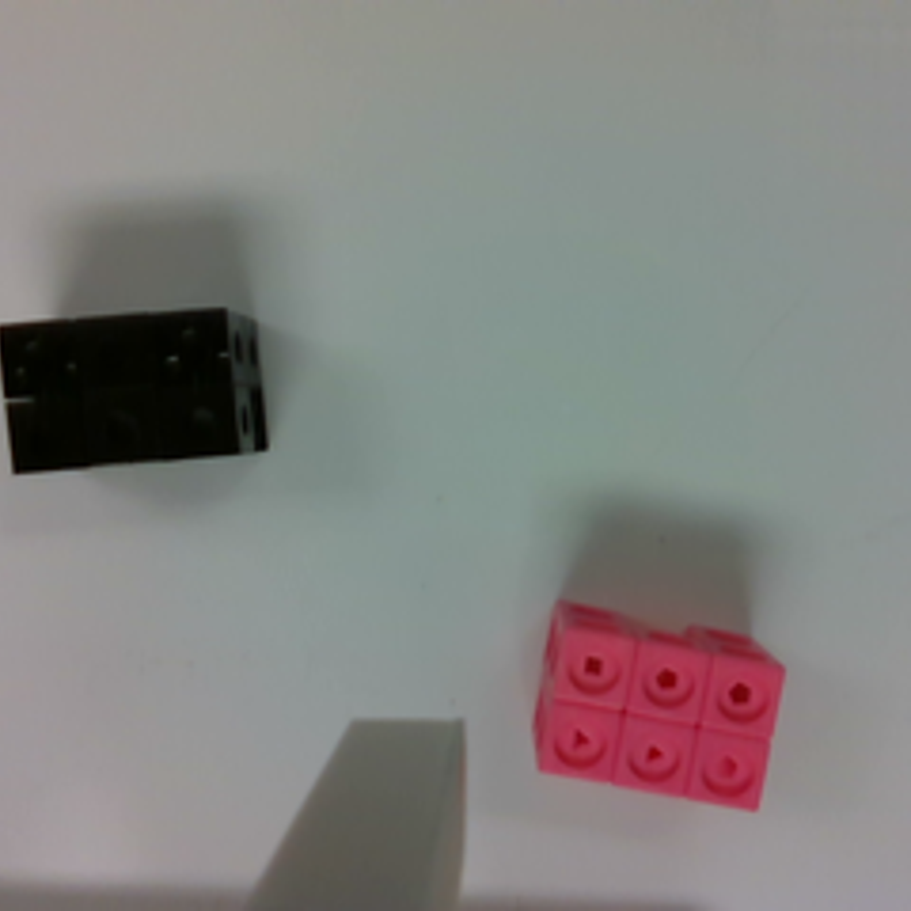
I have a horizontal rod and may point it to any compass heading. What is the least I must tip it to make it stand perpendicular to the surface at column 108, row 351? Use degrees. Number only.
88
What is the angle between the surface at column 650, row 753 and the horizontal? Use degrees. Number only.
3
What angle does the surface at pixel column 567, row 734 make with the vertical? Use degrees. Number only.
84
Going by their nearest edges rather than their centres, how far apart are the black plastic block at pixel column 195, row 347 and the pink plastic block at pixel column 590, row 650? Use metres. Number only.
0.102
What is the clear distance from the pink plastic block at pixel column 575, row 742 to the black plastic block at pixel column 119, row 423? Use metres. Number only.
0.118
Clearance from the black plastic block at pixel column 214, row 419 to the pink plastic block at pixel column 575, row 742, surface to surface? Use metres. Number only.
0.101
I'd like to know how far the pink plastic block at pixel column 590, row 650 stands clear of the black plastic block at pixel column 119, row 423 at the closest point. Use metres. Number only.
0.112
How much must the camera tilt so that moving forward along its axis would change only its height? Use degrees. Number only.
4
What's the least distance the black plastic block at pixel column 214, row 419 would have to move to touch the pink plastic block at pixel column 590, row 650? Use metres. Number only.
0.092
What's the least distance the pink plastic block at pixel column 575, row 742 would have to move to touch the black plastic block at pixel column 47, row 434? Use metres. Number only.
0.133
